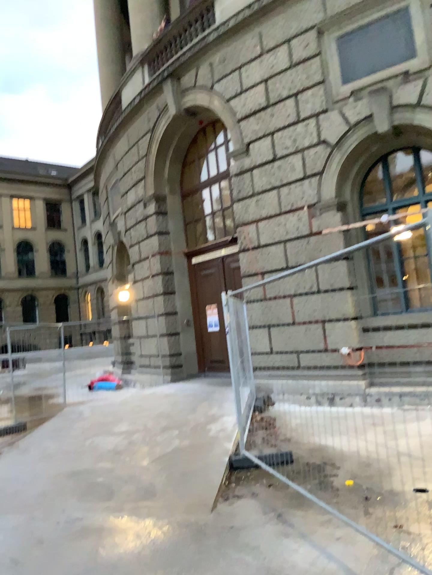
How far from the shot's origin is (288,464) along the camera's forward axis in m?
4.23

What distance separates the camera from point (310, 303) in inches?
143

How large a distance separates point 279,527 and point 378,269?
6.93ft

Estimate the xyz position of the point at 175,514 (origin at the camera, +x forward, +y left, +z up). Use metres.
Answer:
(3.96, 0.33, -1.93)

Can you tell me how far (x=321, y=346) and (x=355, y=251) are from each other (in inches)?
33.1

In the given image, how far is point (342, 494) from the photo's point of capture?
3.28m

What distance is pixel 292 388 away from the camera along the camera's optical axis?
13.1ft

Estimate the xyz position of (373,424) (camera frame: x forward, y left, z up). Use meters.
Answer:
(2.93, -0.97, -0.88)

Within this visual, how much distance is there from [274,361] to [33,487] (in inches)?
105

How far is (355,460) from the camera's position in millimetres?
3131

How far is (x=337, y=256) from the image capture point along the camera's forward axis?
318cm

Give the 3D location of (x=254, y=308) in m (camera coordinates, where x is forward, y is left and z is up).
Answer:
(4.85, -0.40, -0.27)

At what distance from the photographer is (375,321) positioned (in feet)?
9.10

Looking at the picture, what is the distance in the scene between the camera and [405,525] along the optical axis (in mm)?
3072

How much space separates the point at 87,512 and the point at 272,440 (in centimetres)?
176

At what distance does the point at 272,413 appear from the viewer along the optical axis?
15.0 feet

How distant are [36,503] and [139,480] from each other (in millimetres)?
974
